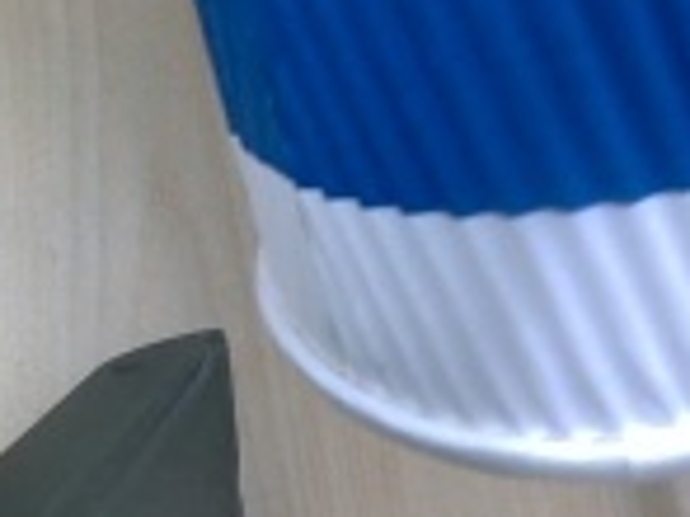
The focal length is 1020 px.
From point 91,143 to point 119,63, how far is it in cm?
1.7

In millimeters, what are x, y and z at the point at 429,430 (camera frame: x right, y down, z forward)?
(7, 14, 82)

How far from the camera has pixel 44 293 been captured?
0.198 metres

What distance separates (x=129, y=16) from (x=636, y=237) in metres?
0.163

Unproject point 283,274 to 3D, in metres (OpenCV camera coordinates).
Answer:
(-0.005, 0.002, 0.090)

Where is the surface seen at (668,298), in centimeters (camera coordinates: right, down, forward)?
(2.3, 0.3, 6.9)

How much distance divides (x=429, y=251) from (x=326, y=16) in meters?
0.018

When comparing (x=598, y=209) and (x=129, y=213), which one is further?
(x=129, y=213)

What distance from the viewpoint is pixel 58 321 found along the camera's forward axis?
7.71 inches

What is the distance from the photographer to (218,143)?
20.1 cm

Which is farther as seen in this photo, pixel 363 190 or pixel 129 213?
pixel 129 213

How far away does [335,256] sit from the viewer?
8.1 cm

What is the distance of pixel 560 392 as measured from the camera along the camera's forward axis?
74 mm

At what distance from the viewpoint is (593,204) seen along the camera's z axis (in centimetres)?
6.7

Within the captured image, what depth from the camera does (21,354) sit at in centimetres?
19.5

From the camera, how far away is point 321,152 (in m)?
0.076

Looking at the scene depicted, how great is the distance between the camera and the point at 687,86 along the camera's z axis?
63 millimetres

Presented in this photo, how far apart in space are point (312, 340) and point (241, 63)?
0.025 m
